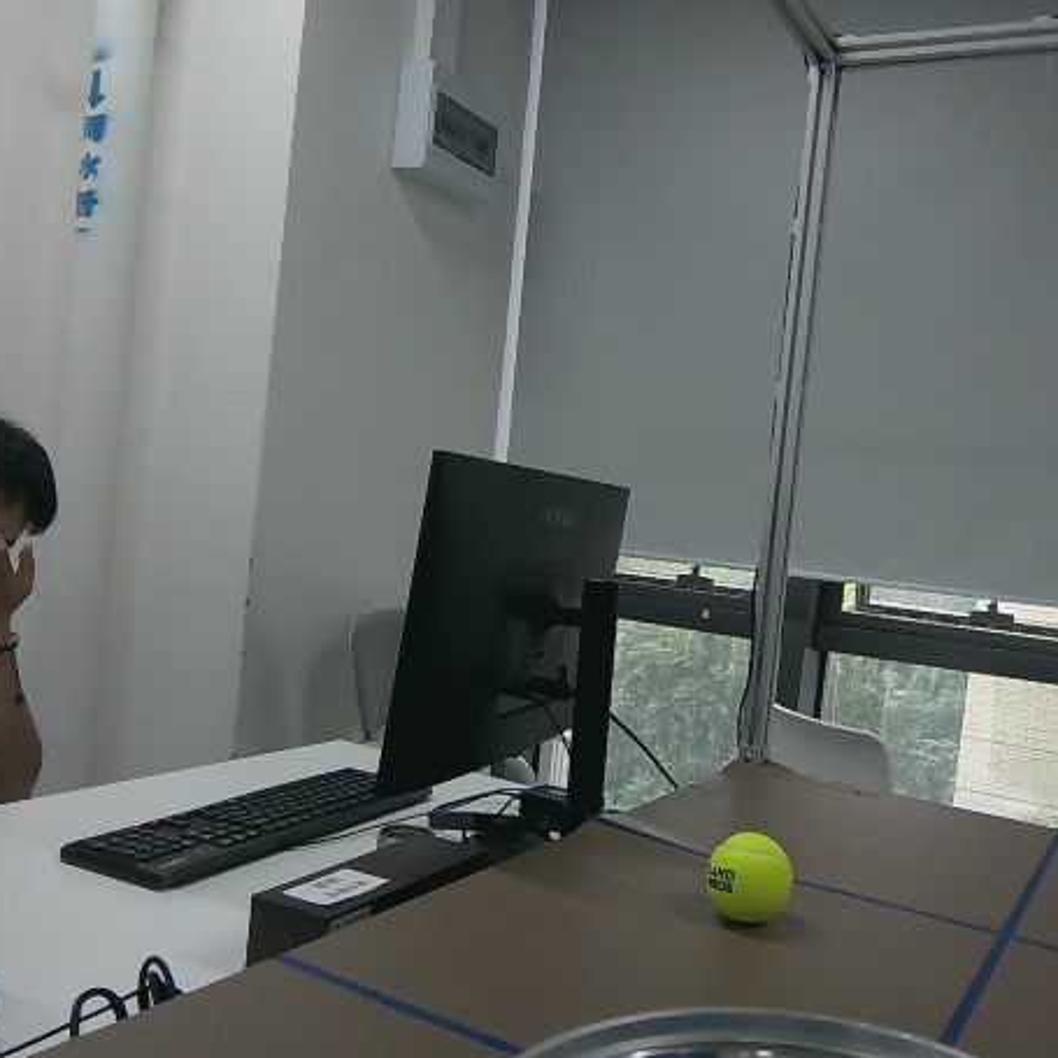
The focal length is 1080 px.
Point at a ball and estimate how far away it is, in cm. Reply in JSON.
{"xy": [752, 877], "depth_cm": 83.5}
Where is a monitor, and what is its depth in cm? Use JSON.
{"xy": [503, 652], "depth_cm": 112.0}
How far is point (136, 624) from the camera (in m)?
2.32
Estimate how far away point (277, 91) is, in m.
2.20
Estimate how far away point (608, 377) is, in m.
2.83
